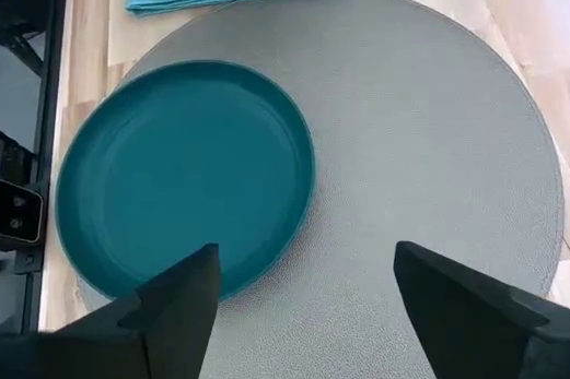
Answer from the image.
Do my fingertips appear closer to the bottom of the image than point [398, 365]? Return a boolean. False.
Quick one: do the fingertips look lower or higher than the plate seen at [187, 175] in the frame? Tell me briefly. The fingertips are lower in the frame.
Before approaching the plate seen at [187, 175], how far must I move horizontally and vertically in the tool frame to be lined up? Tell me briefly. Go 8 centimetres left and 3 centimetres down.
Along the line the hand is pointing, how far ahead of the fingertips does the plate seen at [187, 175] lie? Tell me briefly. Roughly 18 centimetres ahead of the tips.
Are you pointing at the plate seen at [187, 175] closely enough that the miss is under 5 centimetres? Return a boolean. False
